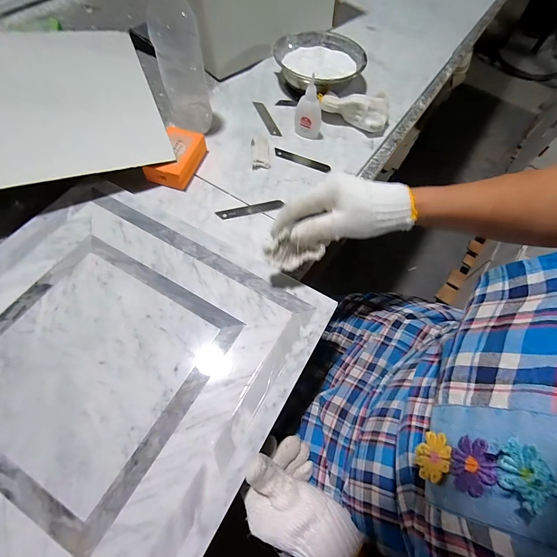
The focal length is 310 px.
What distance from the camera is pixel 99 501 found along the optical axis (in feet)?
0.895

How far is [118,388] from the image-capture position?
12.57 inches

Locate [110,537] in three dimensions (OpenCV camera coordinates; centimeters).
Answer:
(-14.2, 21.9, 26.3)

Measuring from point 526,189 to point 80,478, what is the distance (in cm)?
51.6

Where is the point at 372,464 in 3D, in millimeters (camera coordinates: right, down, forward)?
(90, 177, 296)

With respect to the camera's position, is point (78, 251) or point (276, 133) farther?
point (276, 133)

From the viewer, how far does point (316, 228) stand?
0.330 meters

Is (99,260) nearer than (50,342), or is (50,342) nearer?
(50,342)

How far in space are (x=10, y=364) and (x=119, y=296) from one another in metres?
0.125

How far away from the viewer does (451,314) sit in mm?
420

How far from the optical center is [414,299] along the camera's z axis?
18.37 inches

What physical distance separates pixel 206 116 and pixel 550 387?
554mm

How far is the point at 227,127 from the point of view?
0.536 m

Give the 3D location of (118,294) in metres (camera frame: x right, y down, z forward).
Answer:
(-0.190, 0.019, 0.370)

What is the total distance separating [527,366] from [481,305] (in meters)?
0.054

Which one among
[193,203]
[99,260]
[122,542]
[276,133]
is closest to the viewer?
[122,542]

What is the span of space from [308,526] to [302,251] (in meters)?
0.263

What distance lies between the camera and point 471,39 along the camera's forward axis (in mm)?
767

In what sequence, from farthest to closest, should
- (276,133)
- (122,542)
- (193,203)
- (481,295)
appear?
(276,133)
(193,203)
(122,542)
(481,295)

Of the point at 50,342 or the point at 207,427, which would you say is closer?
the point at 207,427

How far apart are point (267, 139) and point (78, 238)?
325 millimetres

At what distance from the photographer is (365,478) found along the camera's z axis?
0.978 ft

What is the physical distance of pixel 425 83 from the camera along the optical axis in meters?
0.643
